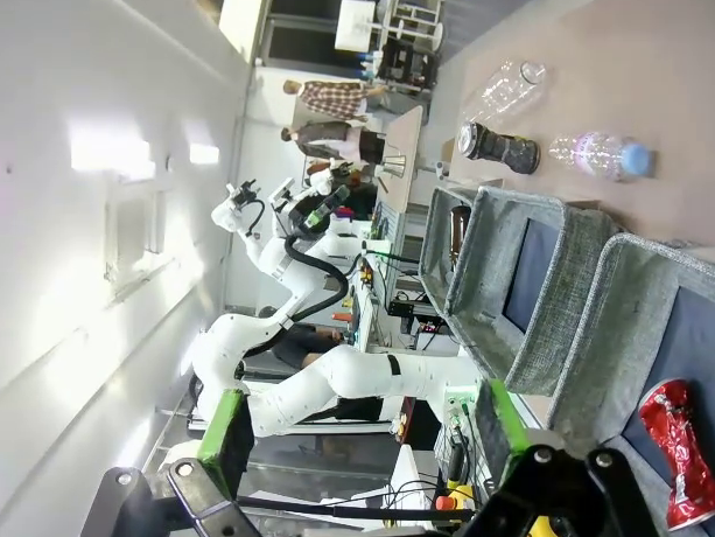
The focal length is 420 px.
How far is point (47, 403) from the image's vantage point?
192.6 cm

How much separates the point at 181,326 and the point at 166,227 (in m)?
1.203

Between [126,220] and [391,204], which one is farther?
[126,220]

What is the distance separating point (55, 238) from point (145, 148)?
126.6 cm

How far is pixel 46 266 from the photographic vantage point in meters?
1.921

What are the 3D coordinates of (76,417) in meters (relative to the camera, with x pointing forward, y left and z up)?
(2.256, 1.875, -0.980)

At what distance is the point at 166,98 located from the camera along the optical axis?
3.190 metres

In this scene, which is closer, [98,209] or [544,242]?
[544,242]

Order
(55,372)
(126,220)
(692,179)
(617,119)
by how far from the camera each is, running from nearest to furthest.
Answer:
1. (692,179)
2. (617,119)
3. (55,372)
4. (126,220)

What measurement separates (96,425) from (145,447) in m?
0.953

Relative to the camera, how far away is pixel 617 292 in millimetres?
338

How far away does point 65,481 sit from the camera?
2.029m

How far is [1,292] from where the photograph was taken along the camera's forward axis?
1.549m

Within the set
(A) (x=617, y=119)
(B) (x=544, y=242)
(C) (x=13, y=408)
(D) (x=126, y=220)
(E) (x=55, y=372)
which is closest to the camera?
(A) (x=617, y=119)

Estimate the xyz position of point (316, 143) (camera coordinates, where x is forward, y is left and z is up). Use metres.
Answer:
(4.883, 0.484, 1.497)

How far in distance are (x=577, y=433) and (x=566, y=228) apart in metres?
0.212

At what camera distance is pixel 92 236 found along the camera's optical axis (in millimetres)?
2400

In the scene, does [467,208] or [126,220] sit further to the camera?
[126,220]

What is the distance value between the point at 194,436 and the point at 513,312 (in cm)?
366.9

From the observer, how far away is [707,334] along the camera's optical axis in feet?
0.862

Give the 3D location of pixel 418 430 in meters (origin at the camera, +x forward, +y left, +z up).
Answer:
(2.170, -0.332, -0.876)

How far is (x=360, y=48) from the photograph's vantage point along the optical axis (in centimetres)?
477.6

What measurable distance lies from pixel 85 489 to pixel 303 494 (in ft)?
5.665
